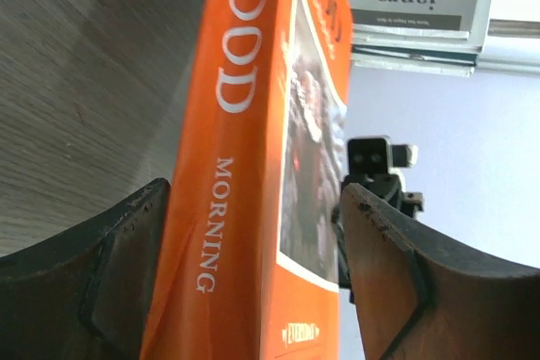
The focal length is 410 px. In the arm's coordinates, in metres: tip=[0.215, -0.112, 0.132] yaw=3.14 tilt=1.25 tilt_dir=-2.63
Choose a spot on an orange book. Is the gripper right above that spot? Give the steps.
Orange book: pixel (243, 301)
Where the gripper would land: (10, 139)
Error right in the picture ≈ -0.040 m, ignoring height (the point only appears right of the landing spot because of the viewpoint)
Error up in the picture ≈ -0.015 m
Picture right, in the arm's axes = (cos(yaw), sin(yaw)) = (cos(3.14), sin(3.14)) = (-1.000, 0.002)
Picture up, in the arm's axes = (-sin(yaw), cos(yaw)) = (-0.002, -1.000)
Move = error right × picture right + error up × picture up = -0.040 × (-1.000, 0.002) + (-0.015) × (-0.002, -1.000) = (0.040, 0.015) m
New position = tip + move = (0.215, -0.112) + (0.040, 0.015) = (0.255, -0.097) m
Length of the move = √(0.040² + 0.015²) = 0.043 m
Lined up (within 0.02 m)? 0.043 ≥ 0.02, so no
